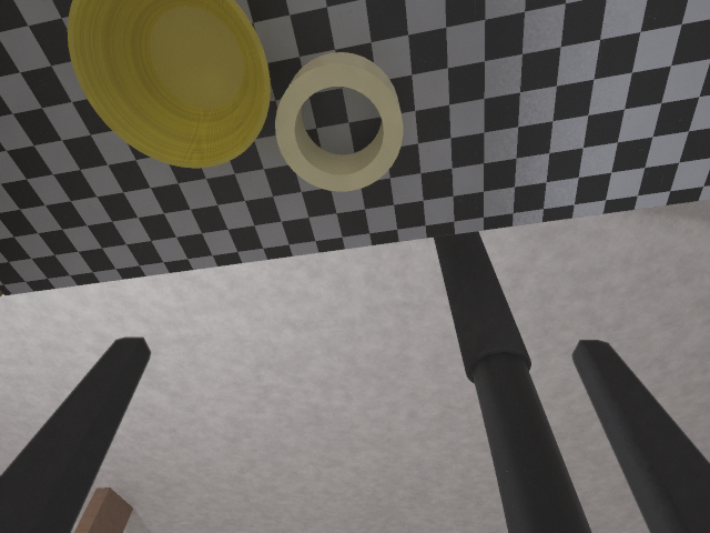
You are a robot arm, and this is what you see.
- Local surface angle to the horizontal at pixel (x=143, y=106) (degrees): 62
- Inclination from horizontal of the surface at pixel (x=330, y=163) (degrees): 90
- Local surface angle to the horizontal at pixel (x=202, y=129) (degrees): 62
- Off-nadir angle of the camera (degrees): 37
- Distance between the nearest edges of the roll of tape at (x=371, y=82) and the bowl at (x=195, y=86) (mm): 10
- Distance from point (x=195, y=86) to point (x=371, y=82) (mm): 166
